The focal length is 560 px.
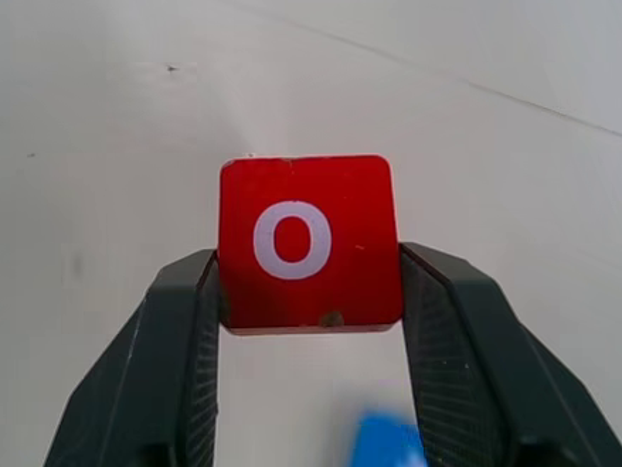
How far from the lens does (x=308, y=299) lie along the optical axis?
0.314 feet

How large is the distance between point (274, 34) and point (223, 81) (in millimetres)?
32

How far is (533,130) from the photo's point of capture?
0.213 metres

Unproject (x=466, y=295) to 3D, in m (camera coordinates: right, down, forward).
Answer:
(0.020, 0.008, 0.075)

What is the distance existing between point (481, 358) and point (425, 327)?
0.020 m

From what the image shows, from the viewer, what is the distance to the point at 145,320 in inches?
2.78

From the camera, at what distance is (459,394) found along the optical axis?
7.0cm

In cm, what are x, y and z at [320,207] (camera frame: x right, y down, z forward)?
(0.2, -0.5, 10.1)

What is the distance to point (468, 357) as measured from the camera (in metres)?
0.068

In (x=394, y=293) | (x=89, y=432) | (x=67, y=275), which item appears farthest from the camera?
(x=67, y=275)

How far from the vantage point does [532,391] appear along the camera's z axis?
0.208ft

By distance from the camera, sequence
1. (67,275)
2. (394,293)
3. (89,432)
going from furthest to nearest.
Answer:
(67,275), (394,293), (89,432)

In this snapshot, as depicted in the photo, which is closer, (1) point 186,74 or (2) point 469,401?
(2) point 469,401

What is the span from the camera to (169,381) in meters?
0.063

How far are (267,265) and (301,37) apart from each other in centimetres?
16.0

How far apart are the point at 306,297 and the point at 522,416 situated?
0.043 m

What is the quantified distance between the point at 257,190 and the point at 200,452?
0.160 ft

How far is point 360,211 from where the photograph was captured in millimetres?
100

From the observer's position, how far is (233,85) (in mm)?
218

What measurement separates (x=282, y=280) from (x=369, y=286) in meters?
0.015

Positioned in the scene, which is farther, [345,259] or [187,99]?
[187,99]

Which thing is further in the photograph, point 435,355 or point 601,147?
point 601,147

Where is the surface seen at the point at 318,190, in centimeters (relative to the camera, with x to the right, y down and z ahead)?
(0.1, -0.8, 10.2)
